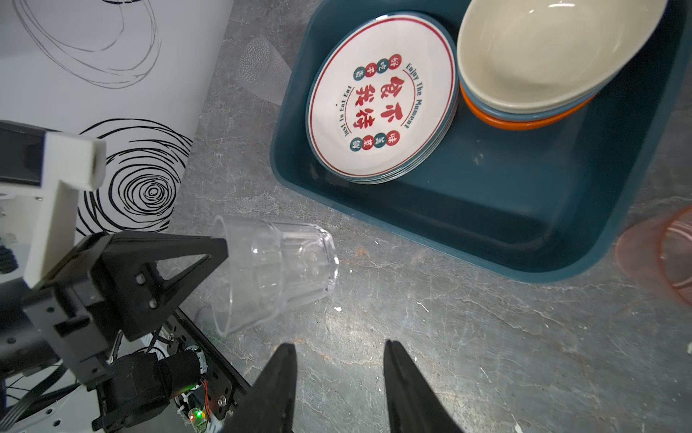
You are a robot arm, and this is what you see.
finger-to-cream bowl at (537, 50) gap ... 28.2 centimeters.
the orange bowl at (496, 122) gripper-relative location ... 14.9 centimeters right, then 5.9 centimeters up, then 17.1 centimeters forward.
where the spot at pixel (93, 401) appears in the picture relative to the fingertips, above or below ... Below.
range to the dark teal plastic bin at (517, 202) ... 25.2 centimeters.
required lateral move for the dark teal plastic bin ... Right.
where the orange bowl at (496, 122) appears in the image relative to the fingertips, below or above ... Above.
